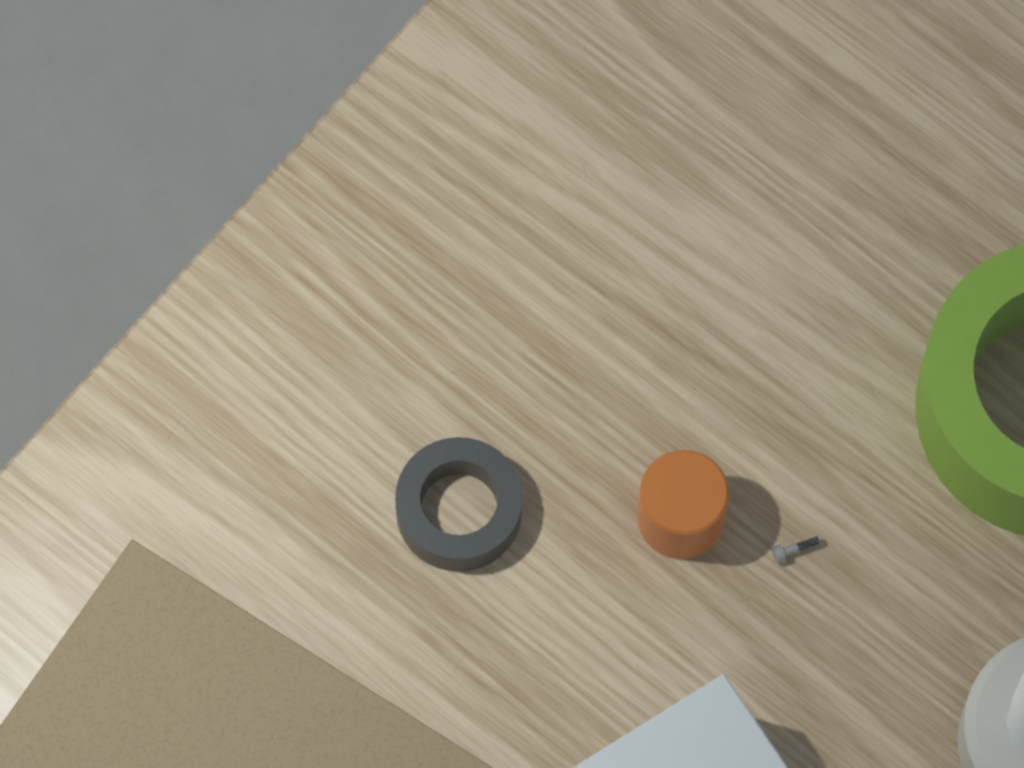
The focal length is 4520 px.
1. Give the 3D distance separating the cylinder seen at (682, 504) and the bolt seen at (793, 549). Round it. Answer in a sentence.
The Euclidean distance from the cylinder seen at (682, 504) to the bolt seen at (793, 549) measures 6cm.
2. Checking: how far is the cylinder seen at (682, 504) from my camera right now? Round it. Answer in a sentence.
The photo places the cylinder seen at (682, 504) at a depth of 184cm.
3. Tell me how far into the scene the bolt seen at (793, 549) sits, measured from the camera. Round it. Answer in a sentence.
The bolt seen at (793, 549) lies at roughly 187cm from the camera.
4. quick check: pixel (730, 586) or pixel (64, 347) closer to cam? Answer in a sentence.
When pixel (730, 586) and pixel (64, 347) are compared by distance to the camera, the closer is pixel (730, 586).
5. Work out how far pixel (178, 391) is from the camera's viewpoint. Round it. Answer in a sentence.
Looking through the camera, pixel (178, 391) is about 189cm away.
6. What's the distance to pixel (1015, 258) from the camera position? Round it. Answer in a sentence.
The z-distance from the camera to pixel (1015, 258) is 186cm.
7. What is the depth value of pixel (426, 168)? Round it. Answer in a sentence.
Measured from the camera, pixel (426, 168) is 193cm away.
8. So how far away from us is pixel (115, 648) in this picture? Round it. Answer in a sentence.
The camera is separated from pixel (115, 648) by 183cm.
